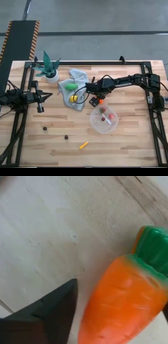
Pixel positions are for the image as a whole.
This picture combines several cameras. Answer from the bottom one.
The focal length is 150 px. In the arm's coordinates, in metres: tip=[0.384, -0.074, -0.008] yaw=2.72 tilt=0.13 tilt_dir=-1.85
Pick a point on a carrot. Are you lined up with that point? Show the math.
Carrot: pixel (129, 293)
Going straight down, the gripper lands at: (121, 285)
Offset right in the picture ≈ 0.000 m
Offset up in the picture ≈ 0.011 m (as if seen from straight overhead; perspective puts the point's pixel below the landing spot)
Picture right, in the arm's axes = (cos(yaw), sin(yaw)) = (cos(2.72), sin(2.72)) = (-0.912, 0.409)
Picture up, in the arm's axes = (-sin(yaw), cos(yaw)) = (-0.409, -0.912)
Move = offset right × picture right + offset up × picture up = 0.000 × (-0.912, 0.409) + 0.011 × (-0.409, -0.912) = (-0.004, -0.010) m
Goal = tip + move = (0.384, -0.074) + (-0.004, -0.010) = (0.380, -0.084) m
Distance to move = √((-0.004)² + (-0.010)²) = 0.011 m
Lined up (within 0.02 m)? 0.011 < 0.02, so yes
